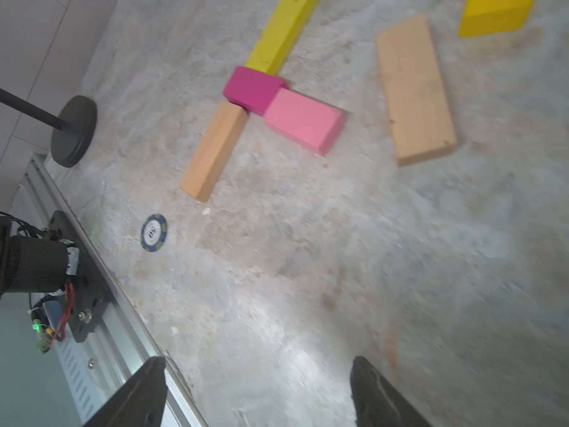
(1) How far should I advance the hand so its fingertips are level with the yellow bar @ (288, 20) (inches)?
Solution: 8.1 inches
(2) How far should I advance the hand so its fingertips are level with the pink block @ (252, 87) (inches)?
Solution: 7.4 inches
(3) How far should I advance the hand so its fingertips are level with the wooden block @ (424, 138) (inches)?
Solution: 3.5 inches
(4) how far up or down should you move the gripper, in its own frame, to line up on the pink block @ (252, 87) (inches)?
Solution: up 3.8 inches
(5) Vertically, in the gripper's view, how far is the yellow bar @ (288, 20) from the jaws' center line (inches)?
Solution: up 5.7 inches
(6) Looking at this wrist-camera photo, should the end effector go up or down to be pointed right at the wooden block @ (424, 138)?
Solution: up
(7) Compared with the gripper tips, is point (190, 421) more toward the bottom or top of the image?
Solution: bottom
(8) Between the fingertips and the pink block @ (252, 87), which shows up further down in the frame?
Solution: the fingertips
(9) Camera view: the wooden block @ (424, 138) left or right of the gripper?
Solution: right
